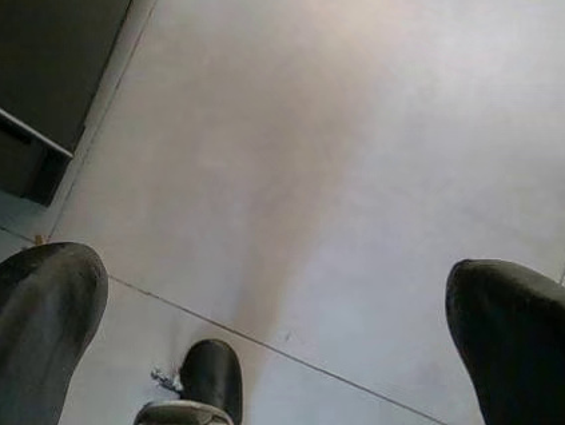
Can you tell how far point x=209, y=182 is from the camera?
1. 25.4 inches 2. 11.6 inches
Answer:
1
Point x=528, y=350 vs point x=457, y=182, which is nearer the lens?
1. point x=457, y=182 2. point x=528, y=350
Answer:
2
Along the viewing direction, how far away is point x=311, y=241?
1. 51.6 inches 2. 25.2 inches 3. 36.0 inches 4. 73.9 inches
Answer:
2
Looking at this photo, what's the depth of point x=72, y=191?
1. 12.7 inches 2. 25.3 inches
Answer:
2
Estimate how far from the lens point x=346, y=51 is.
1. 26.5 inches 2. 40.2 inches 3. 60.9 inches
Answer:
1
Estimate the camera's range to point x=353, y=10.
1. 27.0 inches 2. 15.8 inches
Answer:
1
